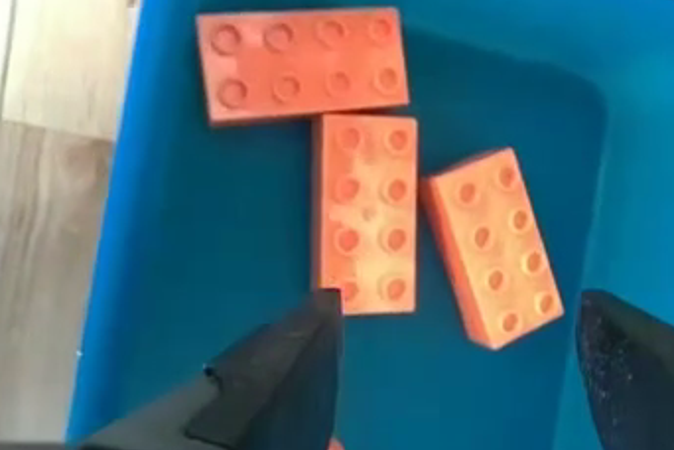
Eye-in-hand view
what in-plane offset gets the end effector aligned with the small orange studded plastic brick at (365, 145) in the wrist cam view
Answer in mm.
25 mm to the left and 5 mm up
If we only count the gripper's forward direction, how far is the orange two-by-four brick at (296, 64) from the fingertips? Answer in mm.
105 mm
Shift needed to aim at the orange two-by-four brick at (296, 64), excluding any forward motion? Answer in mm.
46 mm to the left and 31 mm up
